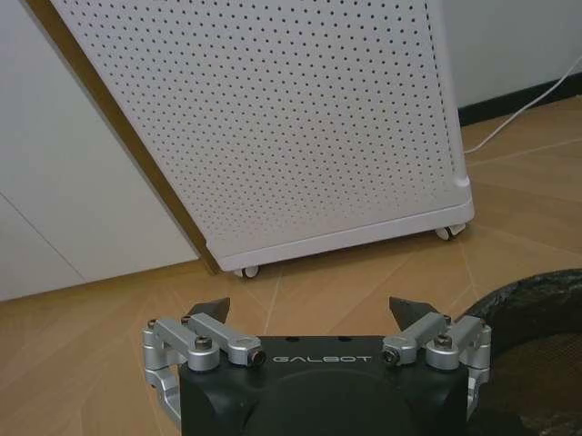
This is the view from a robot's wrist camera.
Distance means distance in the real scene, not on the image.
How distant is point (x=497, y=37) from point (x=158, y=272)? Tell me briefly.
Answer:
Approximately 114.5 centimeters.
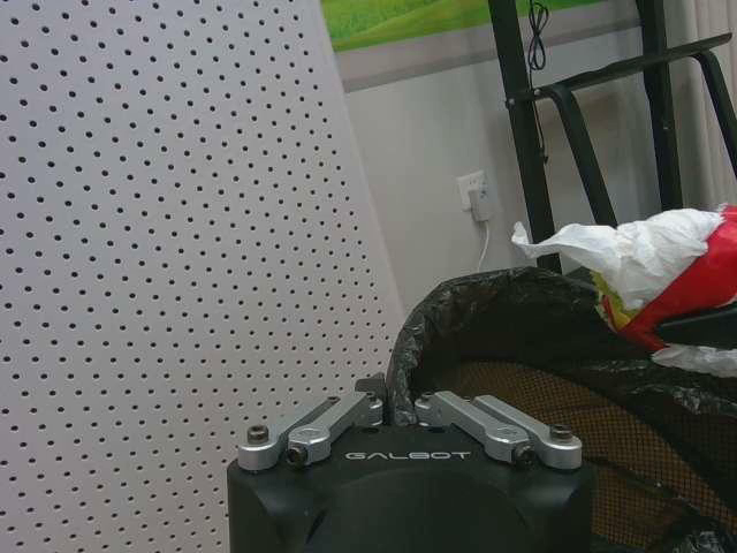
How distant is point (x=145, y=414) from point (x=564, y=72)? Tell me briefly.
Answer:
Approximately 133.2 centimeters.
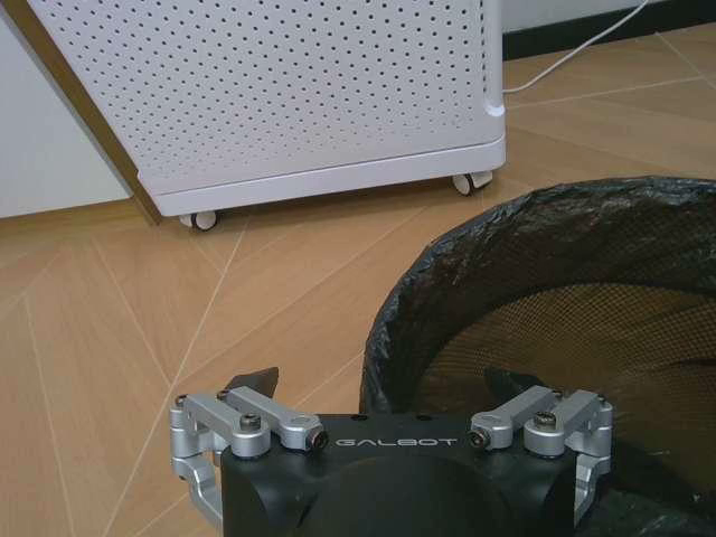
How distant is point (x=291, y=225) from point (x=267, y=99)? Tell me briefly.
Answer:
Approximately 20.8 centimeters.
